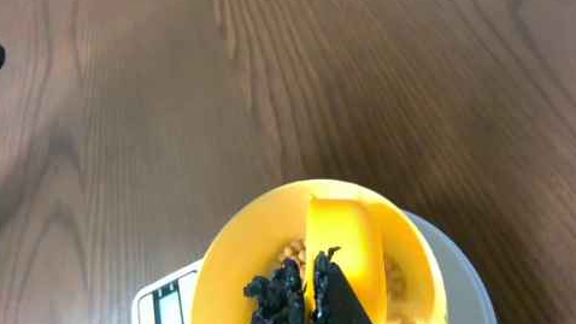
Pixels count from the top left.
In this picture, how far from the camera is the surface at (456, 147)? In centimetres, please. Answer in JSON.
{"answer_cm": 27.1}
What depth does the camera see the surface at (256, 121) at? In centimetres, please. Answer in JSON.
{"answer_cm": 34.6}
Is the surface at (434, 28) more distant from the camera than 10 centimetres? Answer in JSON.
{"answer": true}
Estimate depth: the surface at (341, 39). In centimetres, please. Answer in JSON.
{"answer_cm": 35.7}
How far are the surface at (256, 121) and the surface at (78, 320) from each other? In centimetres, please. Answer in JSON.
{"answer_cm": 21.5}
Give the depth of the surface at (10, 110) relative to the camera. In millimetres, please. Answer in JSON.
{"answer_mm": 499}
